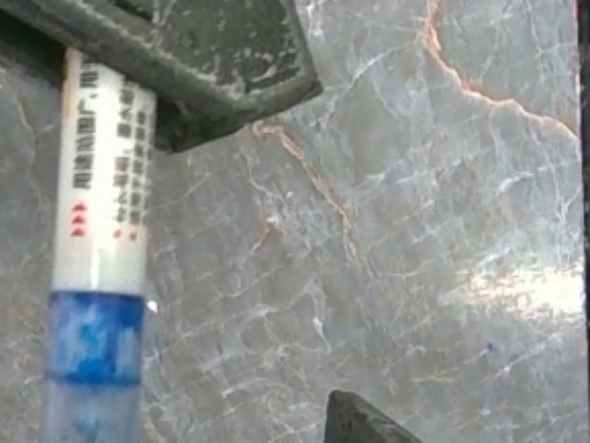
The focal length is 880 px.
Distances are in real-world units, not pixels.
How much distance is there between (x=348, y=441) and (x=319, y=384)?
21.7 cm

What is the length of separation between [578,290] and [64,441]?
0.899 ft

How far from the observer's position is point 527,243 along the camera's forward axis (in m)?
0.337

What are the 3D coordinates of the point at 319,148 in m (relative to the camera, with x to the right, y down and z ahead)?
(0.007, -0.026, 0.336)

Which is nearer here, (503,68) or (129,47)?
(129,47)

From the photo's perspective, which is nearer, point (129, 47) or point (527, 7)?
point (129, 47)

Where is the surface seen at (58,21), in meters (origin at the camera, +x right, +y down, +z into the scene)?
(-0.026, -0.022, 0.096)

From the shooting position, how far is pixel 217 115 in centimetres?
10.6

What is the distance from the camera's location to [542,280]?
33.8 cm

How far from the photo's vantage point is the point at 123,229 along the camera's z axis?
0.100m

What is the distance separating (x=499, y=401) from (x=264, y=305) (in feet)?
0.312

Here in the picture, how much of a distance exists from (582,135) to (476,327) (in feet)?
0.252

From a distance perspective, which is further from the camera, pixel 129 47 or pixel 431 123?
pixel 431 123

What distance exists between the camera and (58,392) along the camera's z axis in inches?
3.78

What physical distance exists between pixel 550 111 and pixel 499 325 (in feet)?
0.257

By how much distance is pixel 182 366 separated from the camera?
0.347 metres

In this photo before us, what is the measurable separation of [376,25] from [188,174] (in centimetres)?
8.6

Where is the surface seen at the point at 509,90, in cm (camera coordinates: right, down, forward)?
(7.3, -4.5, 33.1)

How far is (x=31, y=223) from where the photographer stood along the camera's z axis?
1.125ft

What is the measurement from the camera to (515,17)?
329 mm

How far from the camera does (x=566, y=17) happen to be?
1.076ft
